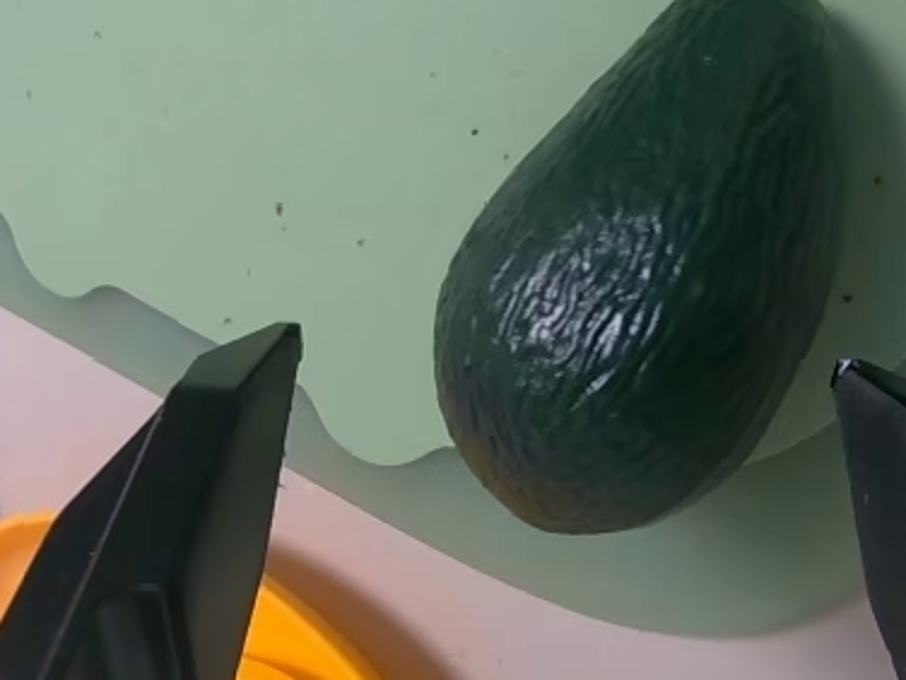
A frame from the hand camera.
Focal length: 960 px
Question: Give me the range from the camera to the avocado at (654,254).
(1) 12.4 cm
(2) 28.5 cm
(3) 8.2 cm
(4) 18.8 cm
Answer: 1

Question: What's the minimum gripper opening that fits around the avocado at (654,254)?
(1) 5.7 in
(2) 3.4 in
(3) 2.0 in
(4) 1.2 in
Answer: 3

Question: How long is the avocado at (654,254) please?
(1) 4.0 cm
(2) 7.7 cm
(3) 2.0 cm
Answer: 2

